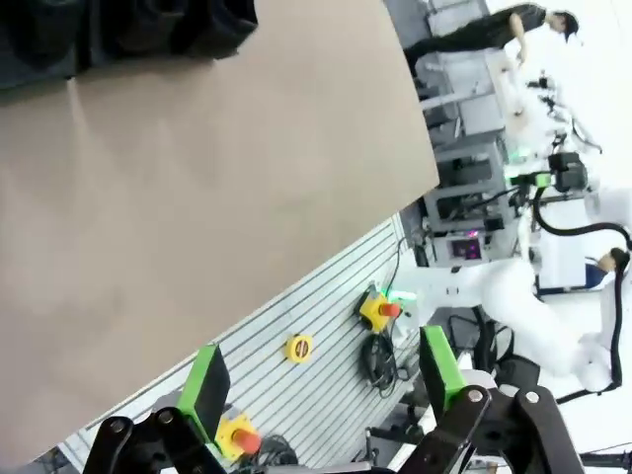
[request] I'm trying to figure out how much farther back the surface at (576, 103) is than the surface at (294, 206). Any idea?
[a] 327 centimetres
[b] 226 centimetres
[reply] b
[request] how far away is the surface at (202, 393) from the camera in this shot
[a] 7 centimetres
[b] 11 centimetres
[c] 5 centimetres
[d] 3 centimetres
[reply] b
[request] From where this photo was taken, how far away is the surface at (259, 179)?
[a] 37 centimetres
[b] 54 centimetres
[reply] b
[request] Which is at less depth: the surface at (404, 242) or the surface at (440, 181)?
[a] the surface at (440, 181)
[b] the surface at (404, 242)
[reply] b
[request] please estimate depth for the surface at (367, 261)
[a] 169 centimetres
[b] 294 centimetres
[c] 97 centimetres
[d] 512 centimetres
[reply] c
